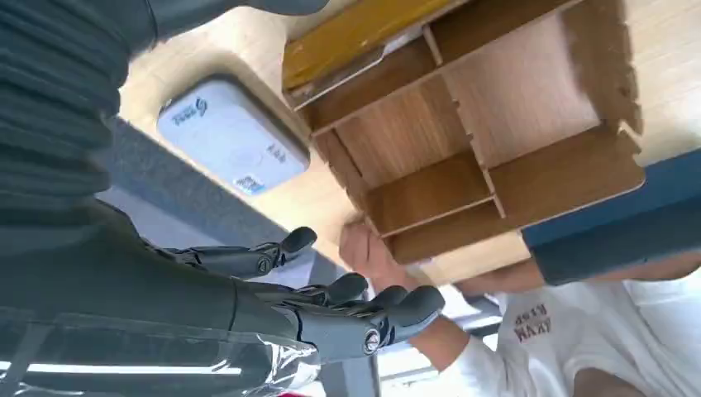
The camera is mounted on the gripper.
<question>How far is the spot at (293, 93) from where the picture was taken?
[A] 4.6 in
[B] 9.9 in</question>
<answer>B</answer>
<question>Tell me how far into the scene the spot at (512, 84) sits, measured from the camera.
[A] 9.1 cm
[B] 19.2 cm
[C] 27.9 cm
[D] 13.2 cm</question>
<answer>C</answer>
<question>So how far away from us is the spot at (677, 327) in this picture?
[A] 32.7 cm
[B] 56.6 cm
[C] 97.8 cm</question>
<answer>B</answer>
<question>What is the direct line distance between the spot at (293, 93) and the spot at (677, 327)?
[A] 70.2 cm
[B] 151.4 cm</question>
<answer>A</answer>
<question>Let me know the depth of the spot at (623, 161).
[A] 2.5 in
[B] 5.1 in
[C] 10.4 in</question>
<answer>C</answer>
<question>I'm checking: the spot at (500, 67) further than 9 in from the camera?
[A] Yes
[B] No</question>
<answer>A</answer>
